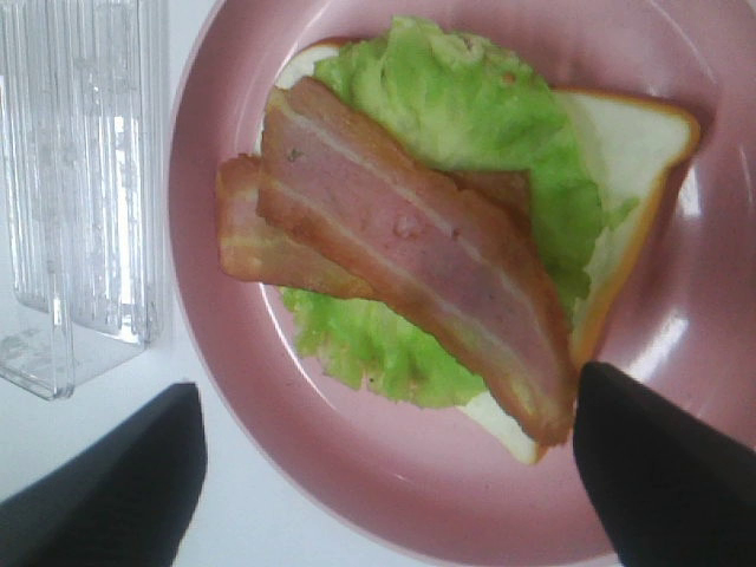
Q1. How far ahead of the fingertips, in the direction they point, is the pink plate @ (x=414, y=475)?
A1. 0.069 m.

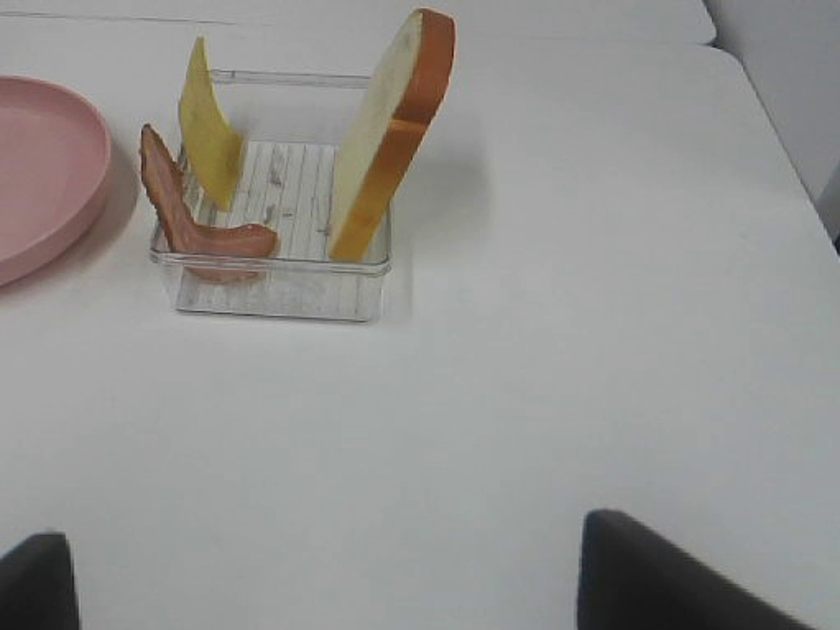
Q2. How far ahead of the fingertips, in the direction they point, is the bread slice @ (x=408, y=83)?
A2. 0.344 m.

